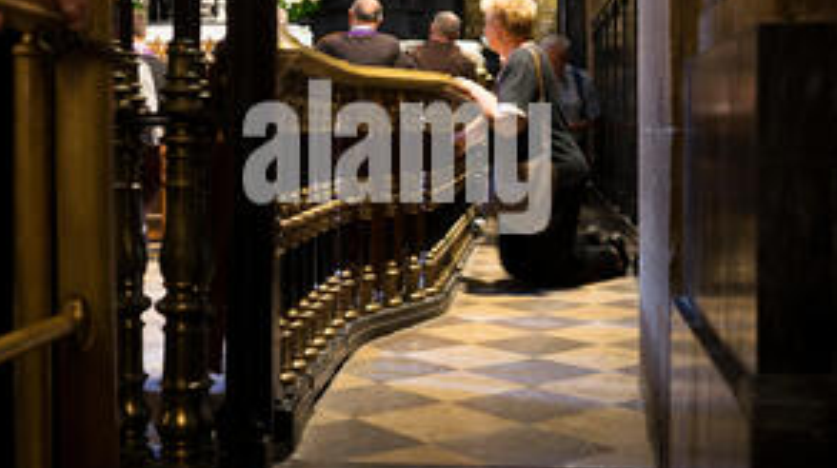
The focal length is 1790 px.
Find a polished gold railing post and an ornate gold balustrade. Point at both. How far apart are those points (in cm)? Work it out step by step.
Polished gold railing post: pixel (89, 286), depth ~ 300.5 cm
Ornate gold balustrade: pixel (312, 255), depth ~ 505.6 cm
Difference across the image ~ 27.8 cm
Depth difference = 505.6 - 300.5 = 205.1 cm
Straight-line distance = sqrt(difference across the image**2 + depth difference**2) = sqrt(27.8**2 + 205.1**2) = 207.0 cm
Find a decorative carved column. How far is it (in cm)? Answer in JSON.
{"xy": [187, 266], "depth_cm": 401.5}
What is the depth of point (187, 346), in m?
4.00
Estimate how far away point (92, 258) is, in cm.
299.9
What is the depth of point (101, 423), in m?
3.06
